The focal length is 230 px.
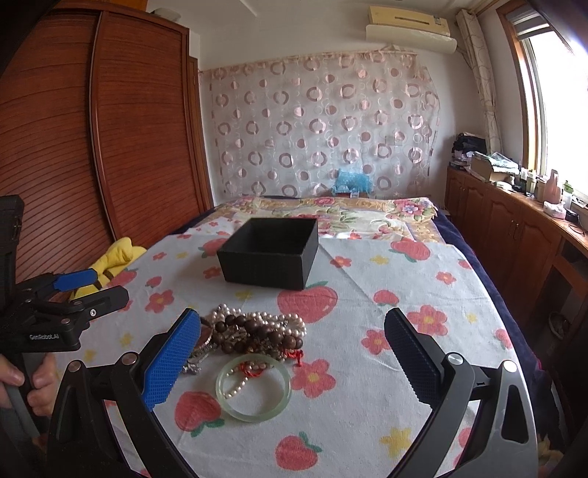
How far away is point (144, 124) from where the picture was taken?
84.4 cm

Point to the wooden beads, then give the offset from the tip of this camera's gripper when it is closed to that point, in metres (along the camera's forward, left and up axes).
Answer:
(235, 331), offset (0.103, 0.064, -0.055)

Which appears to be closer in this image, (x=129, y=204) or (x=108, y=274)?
(x=108, y=274)

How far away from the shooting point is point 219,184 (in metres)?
2.373

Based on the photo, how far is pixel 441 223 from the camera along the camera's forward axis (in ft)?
3.542

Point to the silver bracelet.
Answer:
(199, 358)

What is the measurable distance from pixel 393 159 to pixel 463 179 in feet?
2.294

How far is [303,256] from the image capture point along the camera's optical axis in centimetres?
29.3

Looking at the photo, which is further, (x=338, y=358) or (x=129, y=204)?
(x=129, y=204)

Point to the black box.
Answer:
(269,251)

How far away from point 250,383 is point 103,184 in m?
0.990

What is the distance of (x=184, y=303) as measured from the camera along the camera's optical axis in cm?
30.3

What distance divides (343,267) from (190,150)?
1.337 m

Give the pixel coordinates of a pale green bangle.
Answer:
(254,387)

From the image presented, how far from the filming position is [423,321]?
0.233m

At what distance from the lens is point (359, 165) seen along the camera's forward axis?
202.0 cm

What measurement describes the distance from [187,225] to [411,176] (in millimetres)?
1944

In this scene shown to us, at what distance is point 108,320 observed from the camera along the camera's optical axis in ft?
0.866

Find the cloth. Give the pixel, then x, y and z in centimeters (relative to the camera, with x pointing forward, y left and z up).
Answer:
[368, 405], at (15.8, -6.7, -14.0)

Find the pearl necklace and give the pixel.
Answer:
(279, 324)

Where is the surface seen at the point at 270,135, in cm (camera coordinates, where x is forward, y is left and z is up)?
(202.2, 21.9, 110.1)

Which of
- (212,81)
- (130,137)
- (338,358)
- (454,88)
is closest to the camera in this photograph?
(338,358)

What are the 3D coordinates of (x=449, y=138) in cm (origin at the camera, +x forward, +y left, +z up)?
(161.8, -152.0, 105.9)
